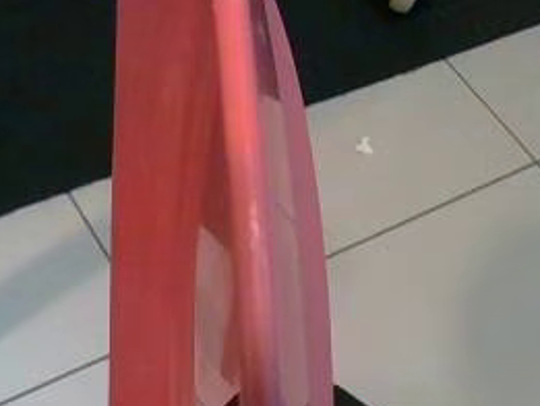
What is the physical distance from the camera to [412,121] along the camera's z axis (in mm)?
1055

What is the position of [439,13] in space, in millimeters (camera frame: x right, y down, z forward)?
(224, -249, 1172)

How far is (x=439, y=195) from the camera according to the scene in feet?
3.263

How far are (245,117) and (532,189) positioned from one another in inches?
40.23

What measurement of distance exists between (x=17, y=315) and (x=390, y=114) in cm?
52.0

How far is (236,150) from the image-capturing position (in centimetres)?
6.4

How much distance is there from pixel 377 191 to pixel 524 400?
281mm

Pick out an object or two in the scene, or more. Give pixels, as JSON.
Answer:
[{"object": "plate", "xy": [201, 195]}]

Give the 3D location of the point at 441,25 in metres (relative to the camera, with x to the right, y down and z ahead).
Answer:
(0.225, -0.230, 1.160)

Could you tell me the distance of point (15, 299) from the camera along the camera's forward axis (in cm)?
78.5

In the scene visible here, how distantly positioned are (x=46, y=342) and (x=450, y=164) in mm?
529

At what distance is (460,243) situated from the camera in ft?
3.155

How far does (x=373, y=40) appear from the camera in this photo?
1.108 metres

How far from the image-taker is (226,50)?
0.066 metres

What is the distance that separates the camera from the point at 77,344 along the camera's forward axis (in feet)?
2.535
